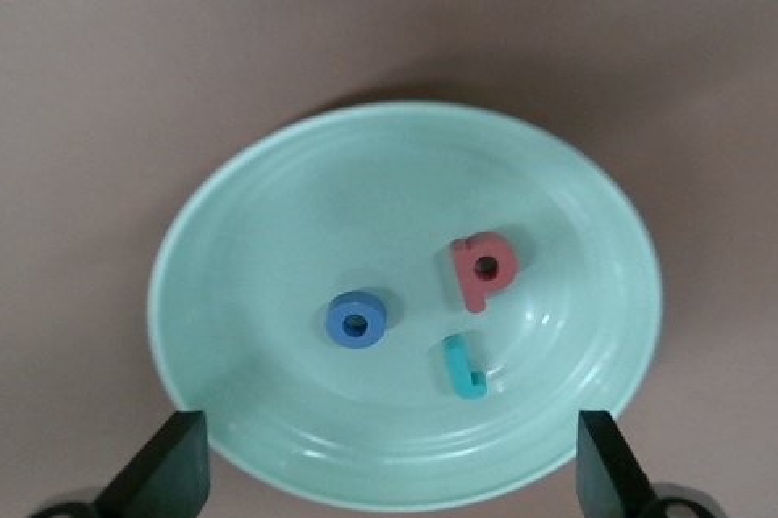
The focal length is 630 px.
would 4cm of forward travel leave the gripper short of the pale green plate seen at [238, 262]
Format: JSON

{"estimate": true}

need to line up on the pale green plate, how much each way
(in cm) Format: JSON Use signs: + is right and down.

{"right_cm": -6.8, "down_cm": -2.5}

